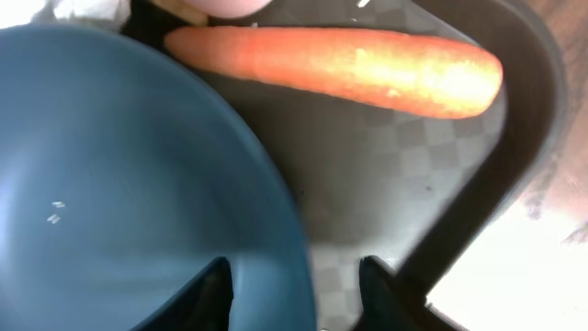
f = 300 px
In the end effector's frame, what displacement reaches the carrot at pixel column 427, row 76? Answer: 4.8 cm right, 5.4 cm up and 3.9 cm forward to get there.
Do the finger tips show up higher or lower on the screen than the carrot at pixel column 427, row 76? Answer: In the picture, the finger tips appear lower than the carrot at pixel column 427, row 76.
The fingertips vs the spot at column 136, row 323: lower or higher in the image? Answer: The fingertips are higher in the image.
